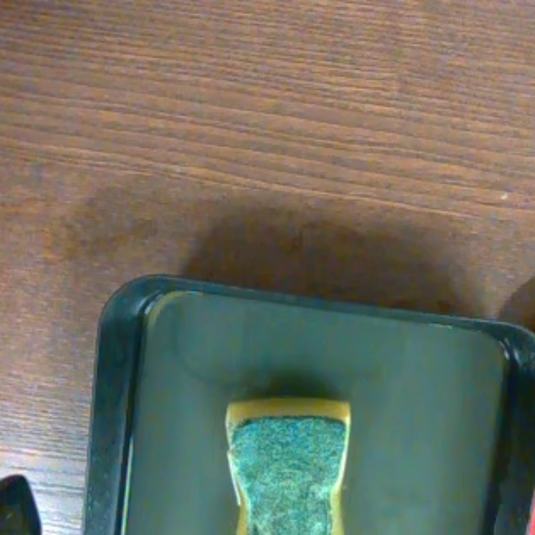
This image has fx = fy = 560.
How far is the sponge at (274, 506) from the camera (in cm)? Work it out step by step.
True span ≈ 4.5 cm
Edge pixels: (239, 506), (339, 506)
Span in pixels = 339 − 239 = 100 px
Depth = focal length × true span / span in pixels = 560 × 4.5 / 100 = 25.2 cm
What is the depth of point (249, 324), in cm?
26.3
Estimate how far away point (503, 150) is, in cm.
25.9
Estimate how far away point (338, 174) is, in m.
0.262
